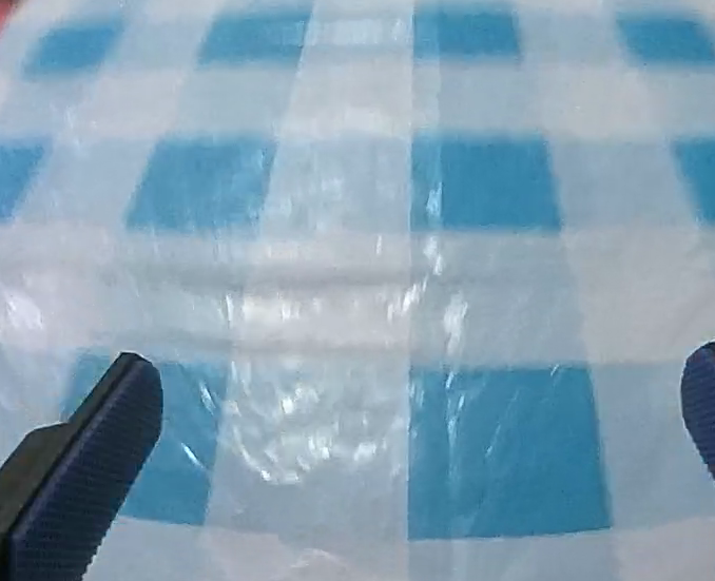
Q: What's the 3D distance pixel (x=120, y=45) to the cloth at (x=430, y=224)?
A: Around 8.6 inches
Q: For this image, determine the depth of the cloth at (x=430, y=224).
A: Around 9.4 inches
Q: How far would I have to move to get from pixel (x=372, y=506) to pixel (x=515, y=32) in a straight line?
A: Around 10.0 inches
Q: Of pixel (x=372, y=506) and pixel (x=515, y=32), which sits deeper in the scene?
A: Pixel (x=515, y=32)
